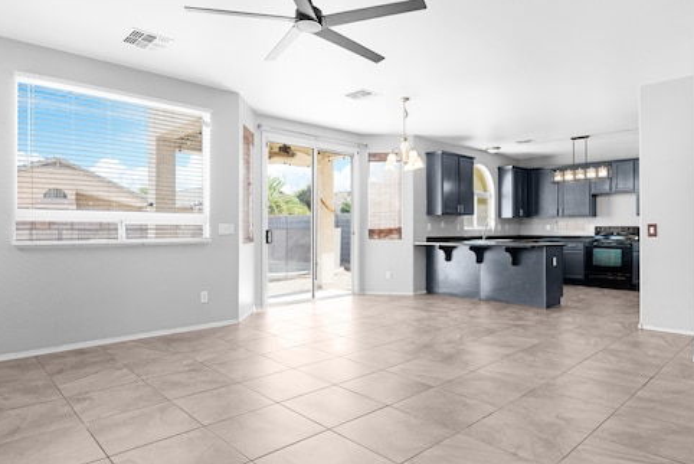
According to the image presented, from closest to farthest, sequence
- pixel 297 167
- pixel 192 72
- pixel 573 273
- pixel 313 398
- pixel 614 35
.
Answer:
pixel 313 398 → pixel 614 35 → pixel 192 72 → pixel 297 167 → pixel 573 273

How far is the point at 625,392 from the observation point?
2917 millimetres

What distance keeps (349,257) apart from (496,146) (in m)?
3.64

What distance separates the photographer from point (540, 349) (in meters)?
3.94

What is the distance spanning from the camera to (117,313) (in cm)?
415

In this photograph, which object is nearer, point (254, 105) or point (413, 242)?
point (254, 105)

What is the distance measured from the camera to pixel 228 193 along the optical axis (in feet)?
16.2

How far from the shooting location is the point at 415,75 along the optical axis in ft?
14.6

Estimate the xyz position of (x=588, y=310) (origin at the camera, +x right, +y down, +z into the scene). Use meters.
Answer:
(3.21, 1.04, 5.89)

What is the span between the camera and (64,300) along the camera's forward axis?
383 cm

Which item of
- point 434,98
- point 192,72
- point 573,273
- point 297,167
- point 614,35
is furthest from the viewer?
point 573,273

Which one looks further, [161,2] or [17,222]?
[17,222]

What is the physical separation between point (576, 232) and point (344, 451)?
356 inches

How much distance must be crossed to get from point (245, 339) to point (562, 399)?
2.79 m

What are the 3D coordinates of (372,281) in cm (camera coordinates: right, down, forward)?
(42, 82, 730)

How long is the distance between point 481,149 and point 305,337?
603 cm

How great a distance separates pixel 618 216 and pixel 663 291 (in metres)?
5.04

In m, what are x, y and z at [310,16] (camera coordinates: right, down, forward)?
(-0.22, -1.27, 2.52)

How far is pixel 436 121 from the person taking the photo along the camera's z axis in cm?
640

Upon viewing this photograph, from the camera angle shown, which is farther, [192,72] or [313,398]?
[192,72]

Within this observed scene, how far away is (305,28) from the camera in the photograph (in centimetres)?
262

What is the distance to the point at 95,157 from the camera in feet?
13.1

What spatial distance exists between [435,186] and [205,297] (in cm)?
429
